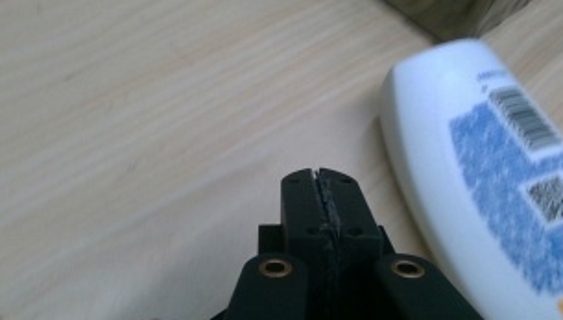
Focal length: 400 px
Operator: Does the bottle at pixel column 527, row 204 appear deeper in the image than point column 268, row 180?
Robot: nope
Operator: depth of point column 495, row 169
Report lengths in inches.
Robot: 5.1 in
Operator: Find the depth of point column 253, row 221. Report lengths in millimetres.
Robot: 148 mm
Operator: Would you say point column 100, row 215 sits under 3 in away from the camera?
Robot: nope
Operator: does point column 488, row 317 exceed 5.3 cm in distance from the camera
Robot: yep
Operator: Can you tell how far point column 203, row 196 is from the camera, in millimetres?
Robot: 152 mm
